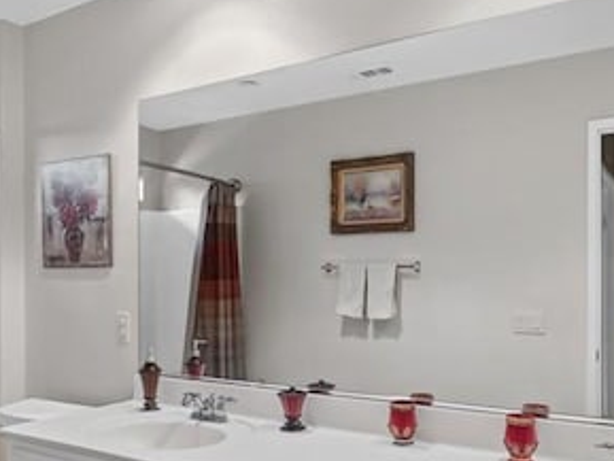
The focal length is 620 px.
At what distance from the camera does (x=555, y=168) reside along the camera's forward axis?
5.27 ft

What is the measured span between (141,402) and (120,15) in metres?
1.51

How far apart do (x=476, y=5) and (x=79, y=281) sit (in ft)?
6.10

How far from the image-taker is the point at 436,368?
1732 mm

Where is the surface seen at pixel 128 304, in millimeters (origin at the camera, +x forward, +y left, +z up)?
(2447, 693, -298)

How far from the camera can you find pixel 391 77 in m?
1.88

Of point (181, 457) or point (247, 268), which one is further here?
point (247, 268)

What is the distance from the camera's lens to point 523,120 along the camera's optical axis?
166 centimetres

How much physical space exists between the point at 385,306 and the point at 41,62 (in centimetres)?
195

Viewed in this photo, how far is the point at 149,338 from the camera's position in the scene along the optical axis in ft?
7.87

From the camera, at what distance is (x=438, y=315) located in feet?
5.73

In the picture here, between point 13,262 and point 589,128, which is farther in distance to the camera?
point 13,262

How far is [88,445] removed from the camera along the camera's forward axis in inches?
68.2

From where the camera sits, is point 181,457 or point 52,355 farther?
point 52,355

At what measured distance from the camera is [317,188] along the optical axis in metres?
2.02

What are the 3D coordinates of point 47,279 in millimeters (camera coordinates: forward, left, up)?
(2732, 1115, -220)

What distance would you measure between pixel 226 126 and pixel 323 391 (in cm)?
98

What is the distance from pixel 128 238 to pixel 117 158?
0.32 metres

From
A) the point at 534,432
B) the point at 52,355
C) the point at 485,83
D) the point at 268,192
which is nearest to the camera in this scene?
the point at 534,432

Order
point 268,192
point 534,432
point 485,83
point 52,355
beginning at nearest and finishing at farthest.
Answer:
point 534,432 → point 485,83 → point 268,192 → point 52,355

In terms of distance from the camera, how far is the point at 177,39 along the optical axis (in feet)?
7.75

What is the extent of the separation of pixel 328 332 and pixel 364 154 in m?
0.57

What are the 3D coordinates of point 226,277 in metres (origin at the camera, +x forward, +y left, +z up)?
(2.20, 0.28, -0.17)
